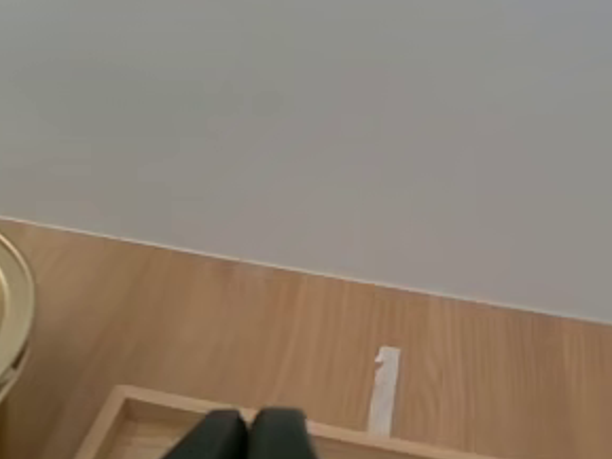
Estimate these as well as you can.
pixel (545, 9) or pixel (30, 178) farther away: Pixel (30, 178)
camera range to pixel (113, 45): 19 inches
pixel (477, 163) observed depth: 19 inches
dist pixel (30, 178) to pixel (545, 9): 13 inches
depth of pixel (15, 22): 19 inches
